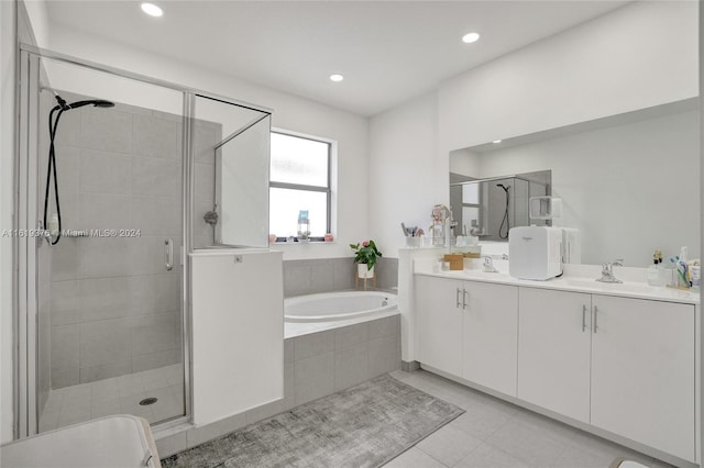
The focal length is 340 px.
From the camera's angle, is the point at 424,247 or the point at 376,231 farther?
the point at 376,231

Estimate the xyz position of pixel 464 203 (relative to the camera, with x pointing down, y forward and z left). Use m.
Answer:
(-0.28, 3.19, -1.06)

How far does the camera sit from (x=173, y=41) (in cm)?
262

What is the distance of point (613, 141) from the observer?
2314mm

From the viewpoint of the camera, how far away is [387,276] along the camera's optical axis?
3.96 m

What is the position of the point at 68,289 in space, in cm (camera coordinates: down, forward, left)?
(29, 177, 148)

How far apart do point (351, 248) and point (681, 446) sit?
3.01 m

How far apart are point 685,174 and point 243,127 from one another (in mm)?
2751

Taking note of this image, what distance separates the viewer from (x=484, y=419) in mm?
2186

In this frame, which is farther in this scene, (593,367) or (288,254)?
(288,254)

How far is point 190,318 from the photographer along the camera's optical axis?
193cm

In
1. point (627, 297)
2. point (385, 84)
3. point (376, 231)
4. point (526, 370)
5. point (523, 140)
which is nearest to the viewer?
point (627, 297)

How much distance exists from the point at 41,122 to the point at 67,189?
0.33m

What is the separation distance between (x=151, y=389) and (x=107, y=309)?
519 mm

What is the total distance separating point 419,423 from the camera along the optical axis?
2125 millimetres

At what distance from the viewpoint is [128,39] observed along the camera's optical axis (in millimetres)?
2598

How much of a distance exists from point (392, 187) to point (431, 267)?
1.29 meters

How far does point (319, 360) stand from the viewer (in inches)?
96.7

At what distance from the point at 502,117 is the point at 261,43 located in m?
2.05

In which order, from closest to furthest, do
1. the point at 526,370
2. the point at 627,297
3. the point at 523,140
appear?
the point at 627,297 → the point at 526,370 → the point at 523,140

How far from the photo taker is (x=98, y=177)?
179 centimetres

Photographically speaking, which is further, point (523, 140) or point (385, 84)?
point (385, 84)

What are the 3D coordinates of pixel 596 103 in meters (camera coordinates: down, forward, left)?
(-0.90, 2.34, -1.69)
